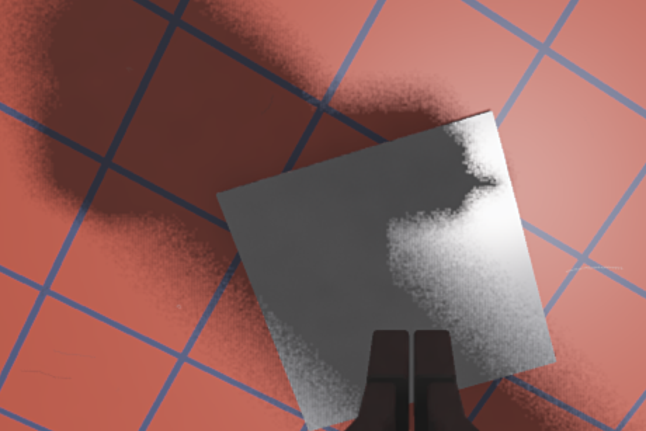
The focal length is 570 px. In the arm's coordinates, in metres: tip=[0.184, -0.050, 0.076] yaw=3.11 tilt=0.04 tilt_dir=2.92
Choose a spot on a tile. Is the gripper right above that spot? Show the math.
Tile: pixel (391, 263)
Going straight down, the gripper lands at: (403, 281)
Gap right in the image: about -0.004 m
Gap up in the image: about 0.006 m
Image right, in the arm's axes = (cos(yaw), sin(yaw)) = (cos(3.11), sin(3.11)) = (-1.000, 0.032)
Image up, in the arm's axes = (-sin(yaw), cos(yaw)) = (-0.032, -1.000)
Move = gap right * image right + gap up * image up = -0.004 * (-1.000, 0.032) + 0.006 * (-0.032, -1.000) = (0.004, -0.006) m
Target = tip + move = (0.184, -0.050) + (0.004, -0.006) = (0.188, -0.056) m
Length of the move = sqrt(0.004^2 + (-0.006)^2) = 0.007 m
Lined up (within 0.02 m)? 0.007 < 0.02, so yes
